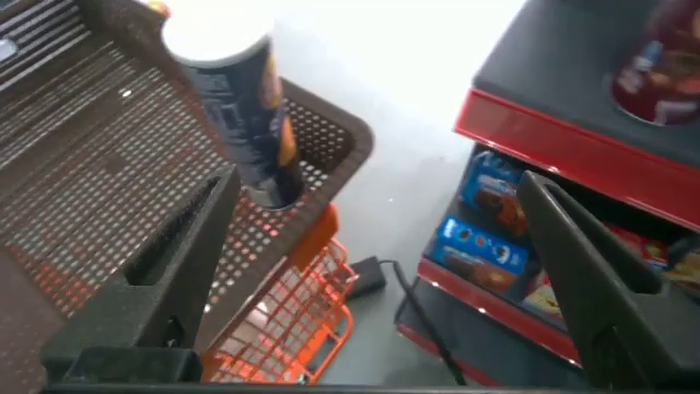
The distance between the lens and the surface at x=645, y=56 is 24 centimetres.
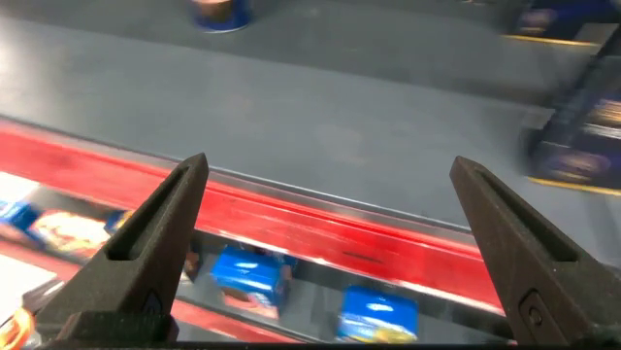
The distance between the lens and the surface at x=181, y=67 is 26 centimetres.
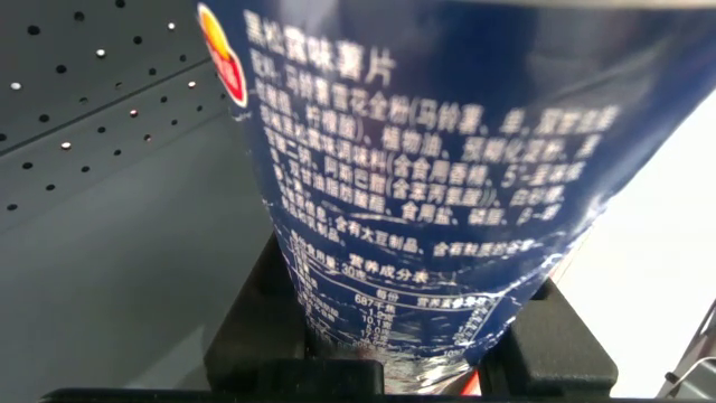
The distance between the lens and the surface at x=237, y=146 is 30 centimetres.
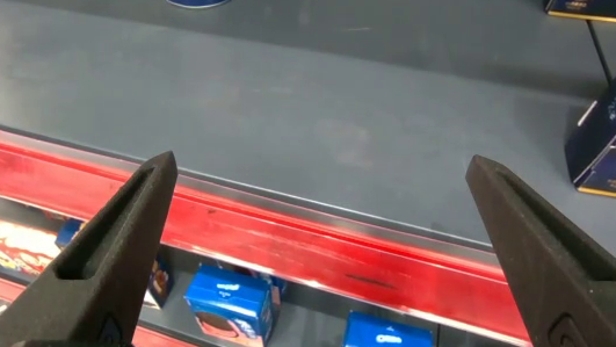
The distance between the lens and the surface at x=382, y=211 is 18 centimetres.
